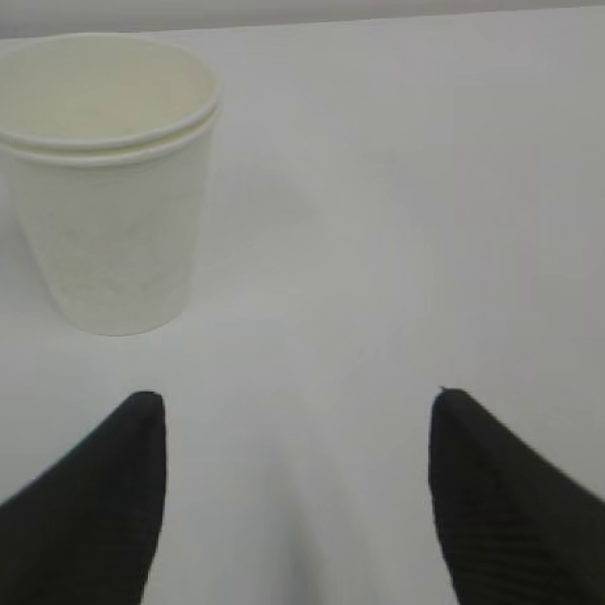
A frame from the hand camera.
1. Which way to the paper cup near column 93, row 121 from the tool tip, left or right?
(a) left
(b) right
(a)
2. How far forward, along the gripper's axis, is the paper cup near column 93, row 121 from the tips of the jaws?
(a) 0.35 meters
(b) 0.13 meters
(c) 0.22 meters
(b)
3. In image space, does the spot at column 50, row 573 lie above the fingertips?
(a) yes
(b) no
(b)
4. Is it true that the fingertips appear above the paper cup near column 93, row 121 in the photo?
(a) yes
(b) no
(b)
